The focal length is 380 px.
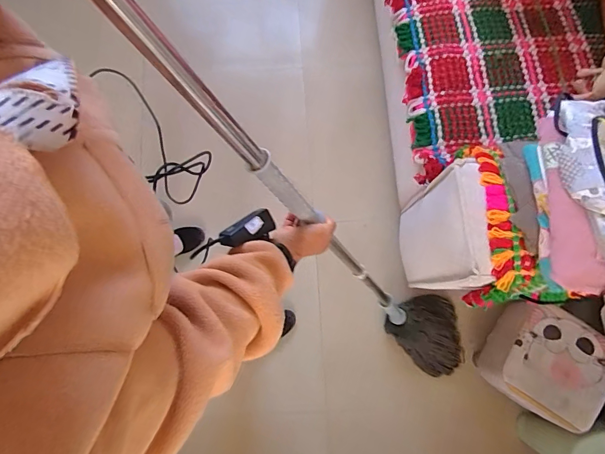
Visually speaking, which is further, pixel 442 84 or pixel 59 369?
pixel 442 84

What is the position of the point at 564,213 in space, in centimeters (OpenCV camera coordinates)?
(43.4, -2.3, 62.4)

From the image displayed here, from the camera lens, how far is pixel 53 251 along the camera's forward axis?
12.7 cm

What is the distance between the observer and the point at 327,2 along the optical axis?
1706 mm

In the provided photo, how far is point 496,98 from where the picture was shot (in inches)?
37.22

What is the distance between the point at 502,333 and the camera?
1031 millimetres

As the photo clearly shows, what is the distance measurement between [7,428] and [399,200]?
4.205 feet

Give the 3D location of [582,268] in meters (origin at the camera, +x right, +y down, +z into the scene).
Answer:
(0.453, 0.067, 0.610)

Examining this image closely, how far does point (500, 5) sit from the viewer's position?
0.987 metres

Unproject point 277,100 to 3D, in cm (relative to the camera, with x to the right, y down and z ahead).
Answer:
(-11.3, -56.5, 168.9)

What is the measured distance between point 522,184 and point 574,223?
11.6 centimetres

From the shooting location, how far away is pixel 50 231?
126mm

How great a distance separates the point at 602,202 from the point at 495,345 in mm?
592

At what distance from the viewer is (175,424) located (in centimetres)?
27.4

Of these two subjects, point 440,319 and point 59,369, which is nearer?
point 59,369

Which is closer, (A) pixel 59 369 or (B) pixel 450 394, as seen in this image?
(A) pixel 59 369

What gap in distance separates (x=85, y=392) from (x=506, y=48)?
1146 millimetres

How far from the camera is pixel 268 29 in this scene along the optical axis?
174.3 cm

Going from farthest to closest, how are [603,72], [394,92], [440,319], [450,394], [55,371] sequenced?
[394,92] → [450,394] → [440,319] → [603,72] → [55,371]

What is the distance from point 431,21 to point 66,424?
44.83 inches

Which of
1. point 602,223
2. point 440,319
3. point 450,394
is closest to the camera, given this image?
point 602,223

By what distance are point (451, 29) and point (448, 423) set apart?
1.256 m

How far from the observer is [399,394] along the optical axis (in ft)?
4.858
